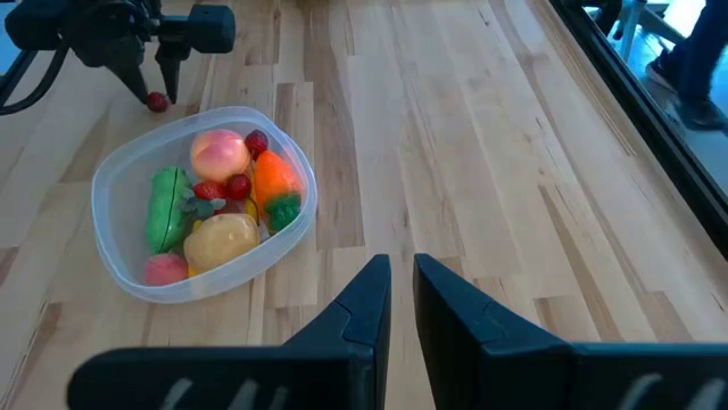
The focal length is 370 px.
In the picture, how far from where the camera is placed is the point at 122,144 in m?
0.396

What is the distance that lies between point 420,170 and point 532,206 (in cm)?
11.5

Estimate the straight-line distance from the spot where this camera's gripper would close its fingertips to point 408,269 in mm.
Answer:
214

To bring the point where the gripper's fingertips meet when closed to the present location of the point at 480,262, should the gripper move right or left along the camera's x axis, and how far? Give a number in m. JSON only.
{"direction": "right", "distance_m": 0.088}

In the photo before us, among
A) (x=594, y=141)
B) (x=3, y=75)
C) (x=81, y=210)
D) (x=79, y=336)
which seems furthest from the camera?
(x=3, y=75)

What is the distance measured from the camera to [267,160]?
34.0cm

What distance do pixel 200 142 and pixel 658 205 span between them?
443 millimetres

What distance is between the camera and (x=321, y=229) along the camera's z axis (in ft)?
1.114

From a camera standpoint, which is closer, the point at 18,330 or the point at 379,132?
the point at 18,330

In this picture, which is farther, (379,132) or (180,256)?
(379,132)

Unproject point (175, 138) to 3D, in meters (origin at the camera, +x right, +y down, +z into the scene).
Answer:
(-0.181, -0.065, 0.345)

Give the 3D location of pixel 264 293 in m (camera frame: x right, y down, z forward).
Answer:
(-0.086, 0.072, 0.306)

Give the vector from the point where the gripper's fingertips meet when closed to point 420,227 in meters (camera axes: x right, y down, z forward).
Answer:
(0.038, 0.000, 0.233)

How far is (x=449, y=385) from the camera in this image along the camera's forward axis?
73 millimetres

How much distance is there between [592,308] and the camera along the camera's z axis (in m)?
0.302

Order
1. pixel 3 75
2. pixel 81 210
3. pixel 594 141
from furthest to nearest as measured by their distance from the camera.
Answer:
pixel 3 75, pixel 594 141, pixel 81 210

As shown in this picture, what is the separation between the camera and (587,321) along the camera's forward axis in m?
0.295

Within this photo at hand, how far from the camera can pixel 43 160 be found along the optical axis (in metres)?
0.383

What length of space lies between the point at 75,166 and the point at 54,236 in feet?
0.274

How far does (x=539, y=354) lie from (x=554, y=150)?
40.8 cm

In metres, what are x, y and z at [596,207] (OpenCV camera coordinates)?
(0.223, 0.001, 0.357)

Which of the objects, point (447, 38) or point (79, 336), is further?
point (447, 38)

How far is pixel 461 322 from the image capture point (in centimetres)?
6.6

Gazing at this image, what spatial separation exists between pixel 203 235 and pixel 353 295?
24.2 centimetres

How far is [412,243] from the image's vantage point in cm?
33.3

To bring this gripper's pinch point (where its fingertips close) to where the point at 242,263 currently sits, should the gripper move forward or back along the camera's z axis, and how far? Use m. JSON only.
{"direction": "forward", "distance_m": 0.169}

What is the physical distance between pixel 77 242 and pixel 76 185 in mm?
70
